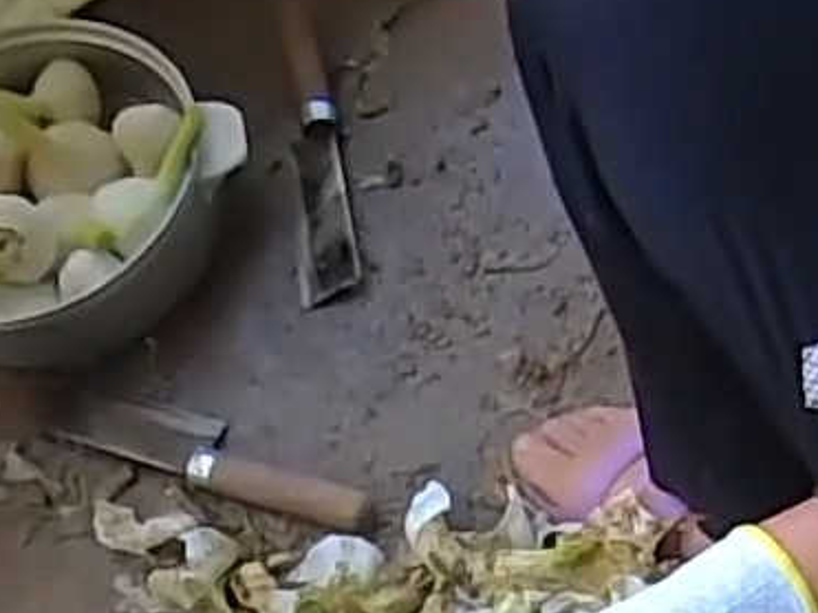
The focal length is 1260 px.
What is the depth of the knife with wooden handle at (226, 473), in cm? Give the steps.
Endpoints: (48, 411), (374, 525)
True size: about 21.3 cm
Size in the image = sqrt((374 - 48)^2 + (525 - 411)^2) = 345 px
Depth = focal length * true size / size in the image = 1260 * 21.3 / 345 = 77.8 cm
